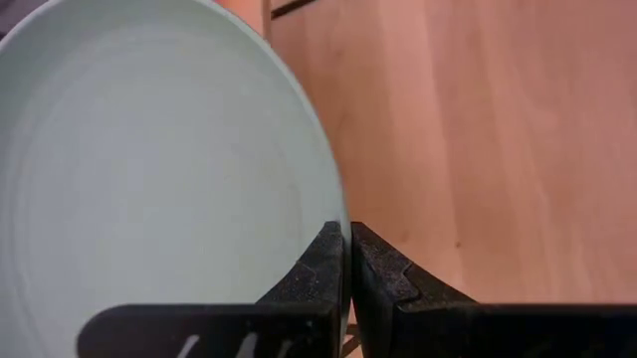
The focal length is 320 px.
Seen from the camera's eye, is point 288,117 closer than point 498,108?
Yes

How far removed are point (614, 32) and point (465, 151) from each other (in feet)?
0.462

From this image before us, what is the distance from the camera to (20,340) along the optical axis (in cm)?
16.1

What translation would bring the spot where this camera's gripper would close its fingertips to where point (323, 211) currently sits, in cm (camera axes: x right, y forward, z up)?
(-0.9, 1.0, 0.8)

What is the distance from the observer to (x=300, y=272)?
69 mm

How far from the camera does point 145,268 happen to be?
0.156 m

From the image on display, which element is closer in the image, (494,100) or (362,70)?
(494,100)

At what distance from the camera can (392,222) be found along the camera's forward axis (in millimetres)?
330

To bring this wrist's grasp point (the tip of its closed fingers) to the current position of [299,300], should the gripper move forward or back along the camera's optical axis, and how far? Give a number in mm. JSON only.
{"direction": "back", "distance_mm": 52}

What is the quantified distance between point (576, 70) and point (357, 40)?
0.680 ft

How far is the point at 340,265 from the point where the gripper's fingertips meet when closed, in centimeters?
3.6

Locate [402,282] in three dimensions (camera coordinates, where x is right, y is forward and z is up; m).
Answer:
(0.016, 0.065, -0.020)

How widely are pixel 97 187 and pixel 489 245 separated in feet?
0.969

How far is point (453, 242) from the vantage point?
0.301 m

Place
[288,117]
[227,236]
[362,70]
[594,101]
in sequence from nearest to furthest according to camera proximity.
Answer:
[288,117], [227,236], [594,101], [362,70]

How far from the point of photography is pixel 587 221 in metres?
0.254

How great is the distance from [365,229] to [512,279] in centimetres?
24.4

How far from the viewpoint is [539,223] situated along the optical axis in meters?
0.269

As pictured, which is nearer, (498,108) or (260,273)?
(260,273)

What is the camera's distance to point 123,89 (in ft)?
0.477

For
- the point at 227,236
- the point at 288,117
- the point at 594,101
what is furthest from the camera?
the point at 594,101

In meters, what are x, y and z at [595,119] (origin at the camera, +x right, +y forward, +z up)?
(0.220, 0.255, 0.050)

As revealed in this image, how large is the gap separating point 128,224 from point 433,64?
11.69 inches

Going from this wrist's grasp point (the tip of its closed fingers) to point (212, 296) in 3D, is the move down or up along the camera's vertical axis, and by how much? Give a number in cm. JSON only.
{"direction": "down", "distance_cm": 3.4}

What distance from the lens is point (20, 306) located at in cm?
16.3

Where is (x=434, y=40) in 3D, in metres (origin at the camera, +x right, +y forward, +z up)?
(0.113, 0.321, 0.142)

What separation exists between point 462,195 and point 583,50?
15.2cm
